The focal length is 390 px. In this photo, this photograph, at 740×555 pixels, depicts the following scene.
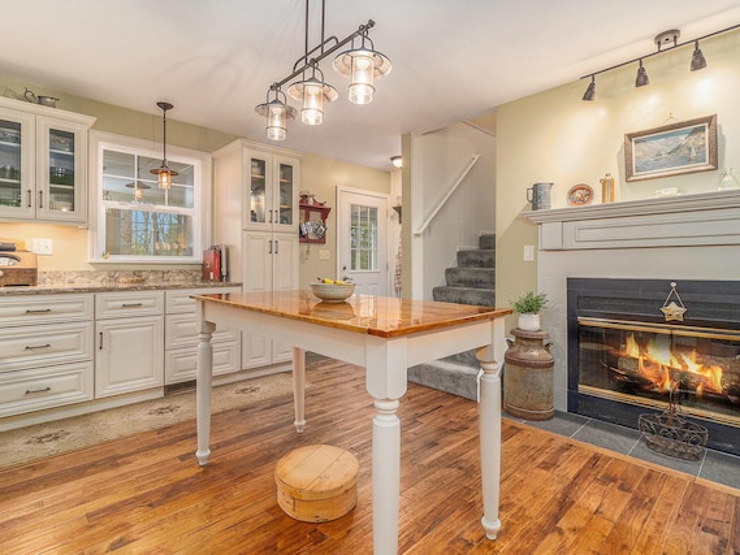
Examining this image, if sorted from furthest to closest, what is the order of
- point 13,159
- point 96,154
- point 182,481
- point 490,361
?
1. point 96,154
2. point 13,159
3. point 182,481
4. point 490,361

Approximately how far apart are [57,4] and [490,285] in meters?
4.03

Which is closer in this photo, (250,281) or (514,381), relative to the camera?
(514,381)

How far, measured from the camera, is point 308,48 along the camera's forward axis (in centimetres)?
250

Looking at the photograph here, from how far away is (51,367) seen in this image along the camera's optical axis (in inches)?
105

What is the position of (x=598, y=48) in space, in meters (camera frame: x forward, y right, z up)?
(2.55, 1.47, 1.48)

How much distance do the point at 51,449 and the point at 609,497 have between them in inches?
122

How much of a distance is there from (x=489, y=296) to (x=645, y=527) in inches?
94.8

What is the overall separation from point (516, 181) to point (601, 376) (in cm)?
166

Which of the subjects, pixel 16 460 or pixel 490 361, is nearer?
pixel 490 361

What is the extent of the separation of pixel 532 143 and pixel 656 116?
32.3 inches

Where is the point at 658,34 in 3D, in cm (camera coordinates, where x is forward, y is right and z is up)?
(239, 173, 146)

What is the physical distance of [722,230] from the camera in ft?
7.69

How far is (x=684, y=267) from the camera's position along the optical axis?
2506mm

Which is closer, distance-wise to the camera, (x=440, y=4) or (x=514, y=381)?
(x=440, y=4)

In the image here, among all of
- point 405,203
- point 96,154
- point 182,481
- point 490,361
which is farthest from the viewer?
point 405,203

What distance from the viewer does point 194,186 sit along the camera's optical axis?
3886 mm

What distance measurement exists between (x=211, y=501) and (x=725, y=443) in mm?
2916

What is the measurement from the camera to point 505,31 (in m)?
2.35

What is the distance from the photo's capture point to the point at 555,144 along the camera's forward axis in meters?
3.11

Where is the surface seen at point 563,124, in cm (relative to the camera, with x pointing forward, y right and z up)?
(307, 150, 119)

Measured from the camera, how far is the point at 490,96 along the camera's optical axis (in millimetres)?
3261

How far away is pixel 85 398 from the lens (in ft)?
9.13
